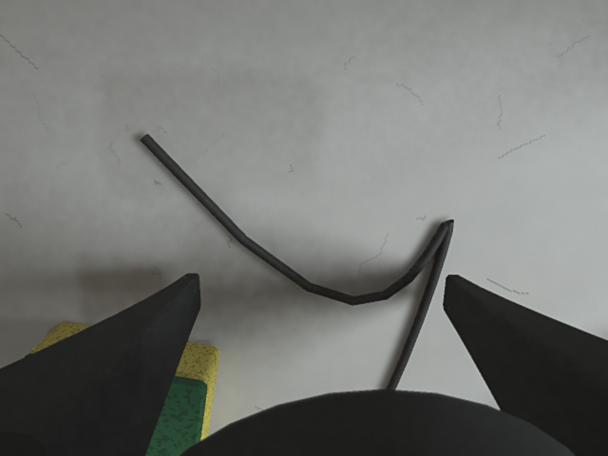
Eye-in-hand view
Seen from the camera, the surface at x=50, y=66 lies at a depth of 144 mm.
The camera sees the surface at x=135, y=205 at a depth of 158 mm.
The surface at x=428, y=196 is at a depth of 156 mm.
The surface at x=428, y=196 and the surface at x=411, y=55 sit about 49 mm from each other.
